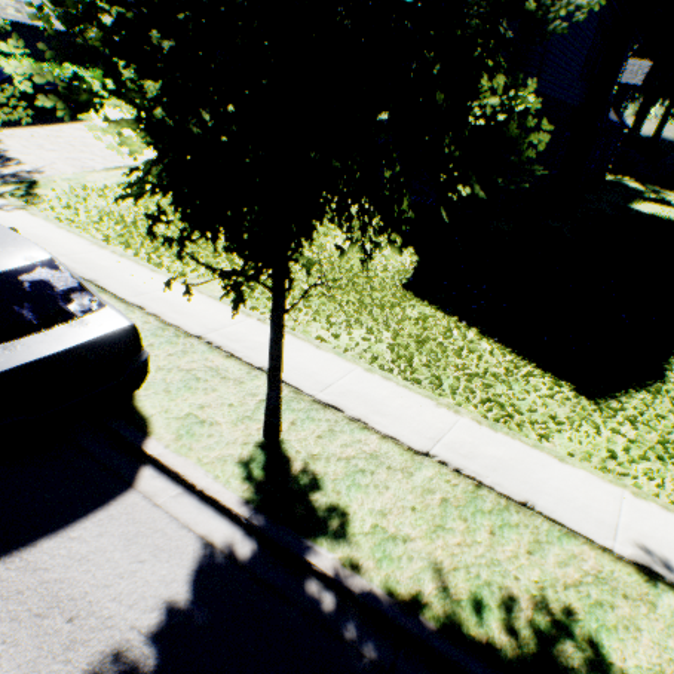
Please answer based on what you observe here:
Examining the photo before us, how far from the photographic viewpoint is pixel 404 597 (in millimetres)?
3890

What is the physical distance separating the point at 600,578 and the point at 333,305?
6.57 m

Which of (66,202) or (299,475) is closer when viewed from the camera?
(299,475)

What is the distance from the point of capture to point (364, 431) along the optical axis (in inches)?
234

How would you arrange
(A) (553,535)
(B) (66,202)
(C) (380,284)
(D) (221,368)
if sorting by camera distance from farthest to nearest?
(B) (66,202), (C) (380,284), (D) (221,368), (A) (553,535)

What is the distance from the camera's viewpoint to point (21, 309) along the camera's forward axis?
5.01m

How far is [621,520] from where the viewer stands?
198 inches

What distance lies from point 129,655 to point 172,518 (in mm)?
1302

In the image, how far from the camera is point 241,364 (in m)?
7.02

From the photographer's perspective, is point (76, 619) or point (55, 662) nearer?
point (55, 662)

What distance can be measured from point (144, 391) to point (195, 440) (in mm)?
1183

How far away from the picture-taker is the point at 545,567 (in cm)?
432

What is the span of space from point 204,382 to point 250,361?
2.80 ft

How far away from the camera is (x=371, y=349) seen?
8.18m

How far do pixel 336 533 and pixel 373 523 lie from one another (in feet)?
1.35

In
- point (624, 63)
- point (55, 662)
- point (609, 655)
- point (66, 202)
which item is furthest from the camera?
point (624, 63)

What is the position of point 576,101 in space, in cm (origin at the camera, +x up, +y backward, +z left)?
(931, -1947, -966)

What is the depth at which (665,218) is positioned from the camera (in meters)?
21.7

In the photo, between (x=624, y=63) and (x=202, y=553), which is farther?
(x=624, y=63)

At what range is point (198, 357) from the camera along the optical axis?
23.1ft

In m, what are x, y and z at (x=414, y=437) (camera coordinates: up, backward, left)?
(-1.31, -5.97, -1.01)

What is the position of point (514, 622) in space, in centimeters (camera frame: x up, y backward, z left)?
(-248, -376, -153)

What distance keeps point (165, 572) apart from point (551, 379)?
6.64 m
